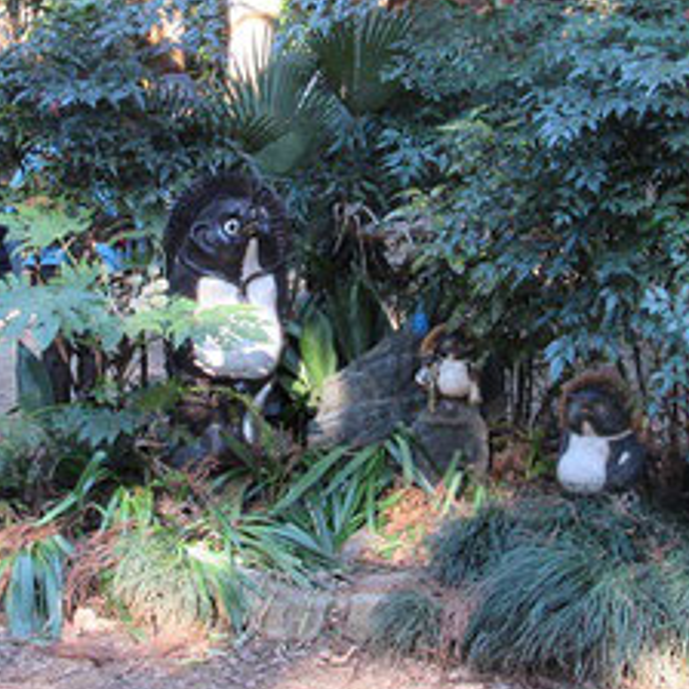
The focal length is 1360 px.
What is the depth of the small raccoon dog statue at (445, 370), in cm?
547.7
